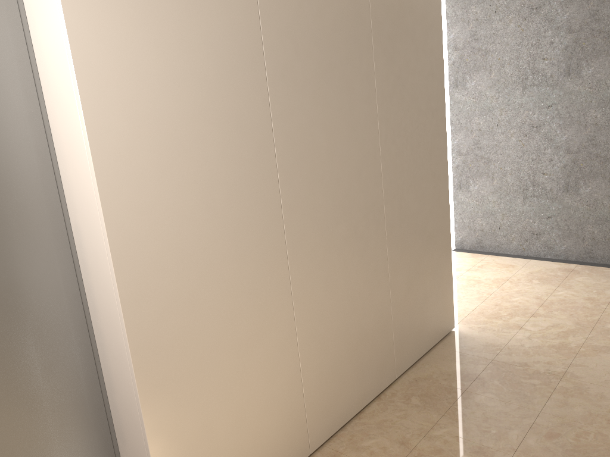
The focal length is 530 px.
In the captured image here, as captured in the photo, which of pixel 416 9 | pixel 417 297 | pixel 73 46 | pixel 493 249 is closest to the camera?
pixel 73 46

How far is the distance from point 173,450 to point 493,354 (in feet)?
7.11

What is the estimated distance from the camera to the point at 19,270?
163cm

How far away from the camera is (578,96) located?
14.6 feet

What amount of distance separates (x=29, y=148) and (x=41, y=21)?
38cm

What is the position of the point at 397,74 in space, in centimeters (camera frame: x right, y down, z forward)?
(50, -84, 288)

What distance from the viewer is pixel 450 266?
3566mm

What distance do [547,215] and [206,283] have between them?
3904 millimetres

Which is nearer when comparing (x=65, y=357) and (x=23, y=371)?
(x=23, y=371)

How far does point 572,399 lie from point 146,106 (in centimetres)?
253

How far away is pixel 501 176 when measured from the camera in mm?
5046

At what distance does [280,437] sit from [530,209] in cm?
359

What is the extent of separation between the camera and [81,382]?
1838mm

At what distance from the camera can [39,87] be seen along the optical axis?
1.67 m

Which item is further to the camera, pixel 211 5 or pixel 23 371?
pixel 211 5

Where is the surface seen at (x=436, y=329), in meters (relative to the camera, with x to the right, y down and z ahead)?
(0.86, 0.66, 3.48)

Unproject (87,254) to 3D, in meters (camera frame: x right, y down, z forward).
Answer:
(-0.72, 0.09, 1.76)

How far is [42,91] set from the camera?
5.52 feet

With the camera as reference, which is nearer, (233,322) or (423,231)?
(233,322)

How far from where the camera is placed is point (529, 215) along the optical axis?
195 inches

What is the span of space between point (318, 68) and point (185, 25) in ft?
2.38

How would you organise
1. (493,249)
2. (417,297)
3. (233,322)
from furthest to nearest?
1. (493,249)
2. (417,297)
3. (233,322)

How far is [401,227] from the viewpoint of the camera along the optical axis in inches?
119
